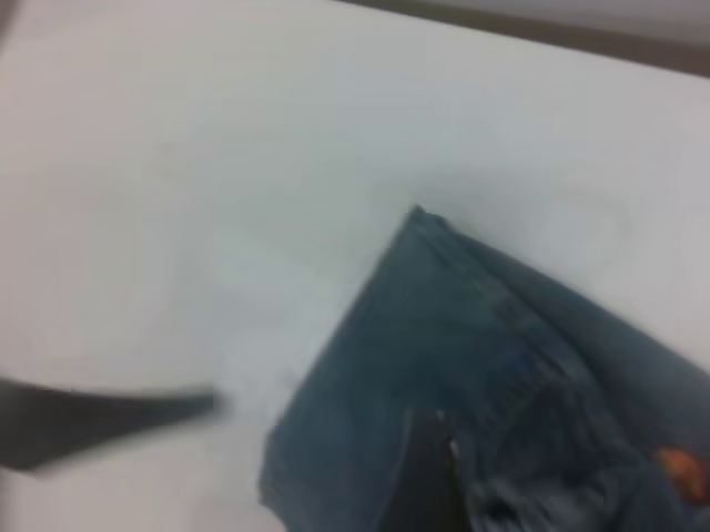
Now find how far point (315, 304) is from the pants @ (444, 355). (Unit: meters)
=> 0.105 m.
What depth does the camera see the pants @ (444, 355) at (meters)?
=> 0.393 m.
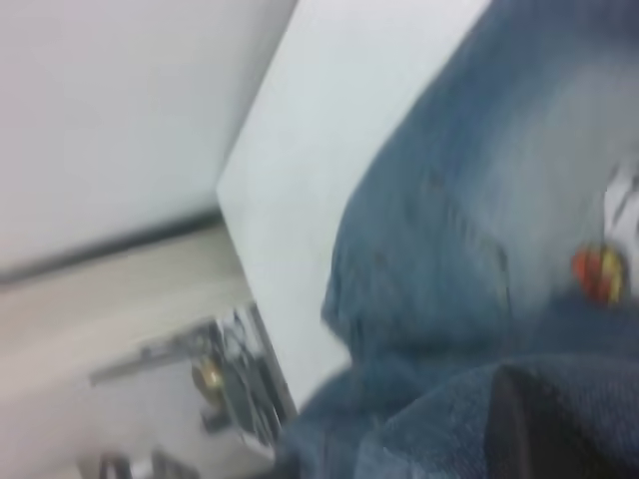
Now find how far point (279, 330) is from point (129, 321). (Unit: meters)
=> 0.260 m.
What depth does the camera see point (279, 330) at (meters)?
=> 0.890 m.
